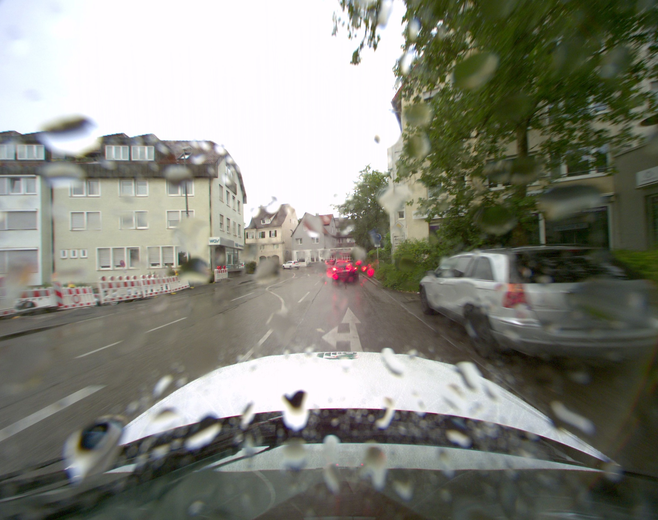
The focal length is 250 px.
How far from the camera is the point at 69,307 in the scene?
10.6 metres

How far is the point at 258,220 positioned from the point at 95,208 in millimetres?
40260

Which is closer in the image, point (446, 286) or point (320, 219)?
point (446, 286)

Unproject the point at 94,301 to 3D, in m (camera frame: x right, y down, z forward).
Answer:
(-10.42, 1.85, 10.71)

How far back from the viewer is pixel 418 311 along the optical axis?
711 centimetres

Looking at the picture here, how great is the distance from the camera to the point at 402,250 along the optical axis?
1240 cm

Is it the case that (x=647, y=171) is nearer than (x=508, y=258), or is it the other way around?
(x=508, y=258)

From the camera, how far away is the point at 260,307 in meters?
8.57

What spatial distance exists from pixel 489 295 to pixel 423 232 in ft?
40.6

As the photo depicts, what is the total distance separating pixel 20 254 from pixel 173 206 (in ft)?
38.7

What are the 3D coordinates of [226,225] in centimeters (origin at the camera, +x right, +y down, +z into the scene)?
(-1065, -322, 2450)

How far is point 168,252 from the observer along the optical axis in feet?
69.1

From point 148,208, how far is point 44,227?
7.68 metres

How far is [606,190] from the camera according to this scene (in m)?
10.5

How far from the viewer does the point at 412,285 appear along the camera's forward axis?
1069 centimetres

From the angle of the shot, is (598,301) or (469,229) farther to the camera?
(469,229)

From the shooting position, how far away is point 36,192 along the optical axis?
64.9 feet

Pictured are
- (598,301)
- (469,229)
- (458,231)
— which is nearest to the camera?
(598,301)

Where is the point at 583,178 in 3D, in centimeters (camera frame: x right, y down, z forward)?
(1100, -347, 1083)

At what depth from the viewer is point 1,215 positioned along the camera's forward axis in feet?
63.4

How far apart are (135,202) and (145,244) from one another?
352 centimetres

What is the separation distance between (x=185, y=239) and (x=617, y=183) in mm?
26788

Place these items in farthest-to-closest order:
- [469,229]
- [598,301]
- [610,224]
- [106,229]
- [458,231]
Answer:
[106,229] > [610,224] > [469,229] > [458,231] > [598,301]
